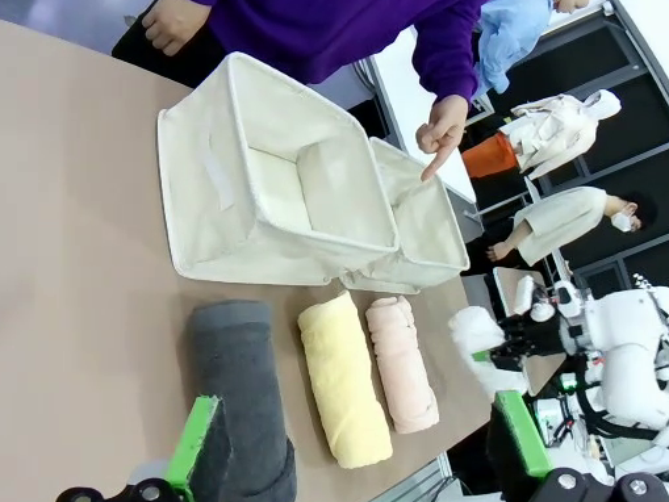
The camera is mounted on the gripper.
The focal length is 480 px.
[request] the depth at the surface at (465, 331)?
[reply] 83.8 cm
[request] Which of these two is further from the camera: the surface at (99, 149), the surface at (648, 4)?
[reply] the surface at (648, 4)
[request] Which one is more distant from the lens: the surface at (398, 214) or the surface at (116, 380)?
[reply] the surface at (398, 214)
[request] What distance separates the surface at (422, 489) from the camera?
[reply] 97.8 cm
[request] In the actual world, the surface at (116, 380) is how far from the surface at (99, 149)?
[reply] 24.1 cm
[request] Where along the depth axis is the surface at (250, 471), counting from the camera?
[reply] 38.5 cm
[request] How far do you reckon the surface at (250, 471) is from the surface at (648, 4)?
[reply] 489.5 cm
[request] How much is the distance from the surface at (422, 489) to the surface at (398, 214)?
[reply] 62.2 cm
